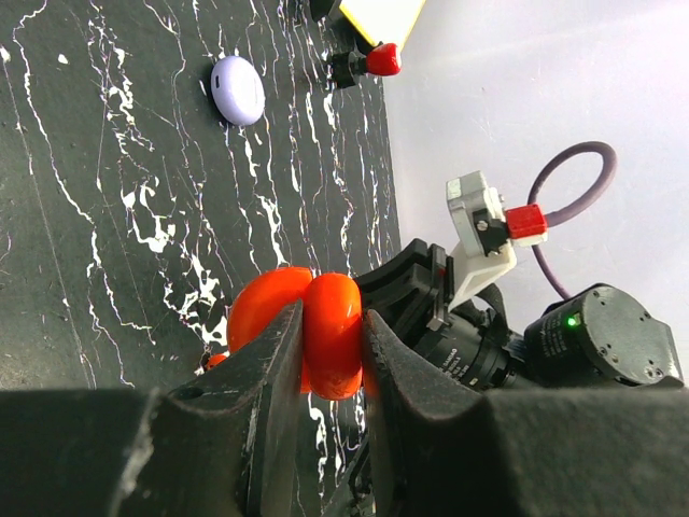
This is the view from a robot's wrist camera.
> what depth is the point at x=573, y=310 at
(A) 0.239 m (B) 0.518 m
A
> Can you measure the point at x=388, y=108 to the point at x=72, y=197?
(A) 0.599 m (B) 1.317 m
A
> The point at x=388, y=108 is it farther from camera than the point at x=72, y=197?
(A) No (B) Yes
B
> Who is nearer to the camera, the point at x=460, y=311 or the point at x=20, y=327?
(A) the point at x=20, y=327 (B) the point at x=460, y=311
A
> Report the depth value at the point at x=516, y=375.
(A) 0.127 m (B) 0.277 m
B
